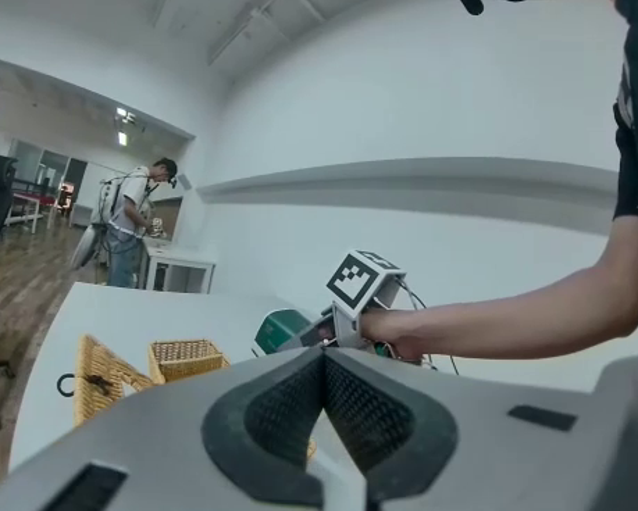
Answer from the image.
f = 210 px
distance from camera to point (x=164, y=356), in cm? 32.4 cm
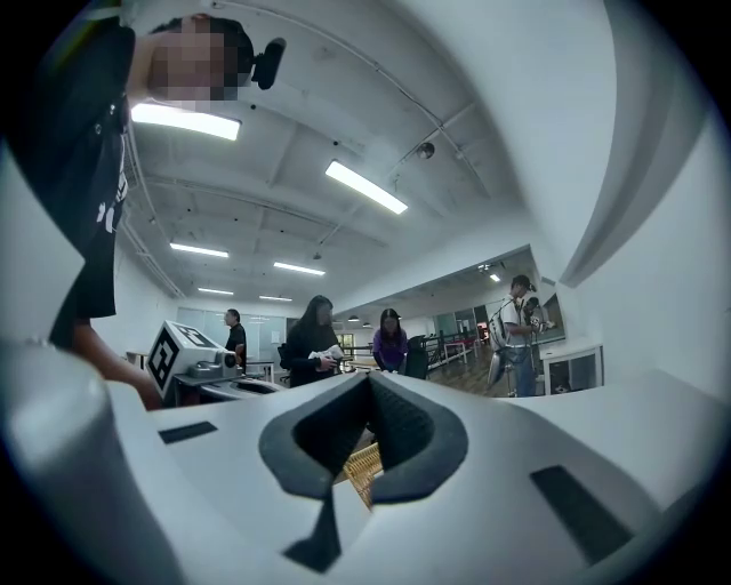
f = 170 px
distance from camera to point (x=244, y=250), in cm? 435.4 cm
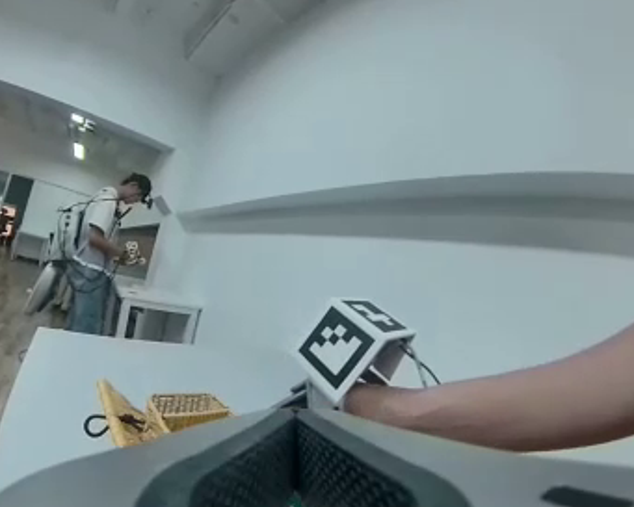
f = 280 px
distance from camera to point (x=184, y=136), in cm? 267.9 cm
